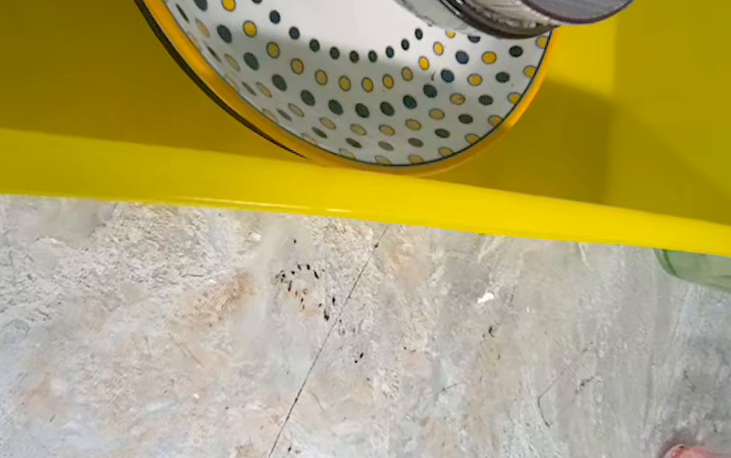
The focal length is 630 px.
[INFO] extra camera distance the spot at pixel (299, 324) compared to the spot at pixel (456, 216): 8.2 centimeters.
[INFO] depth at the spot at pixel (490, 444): 33.9 centimeters.
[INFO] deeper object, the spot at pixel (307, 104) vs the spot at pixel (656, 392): The spot at pixel (656, 392).
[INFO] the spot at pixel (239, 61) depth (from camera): 20.9 centimeters.
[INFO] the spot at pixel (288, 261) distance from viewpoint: 27.2 centimeters.
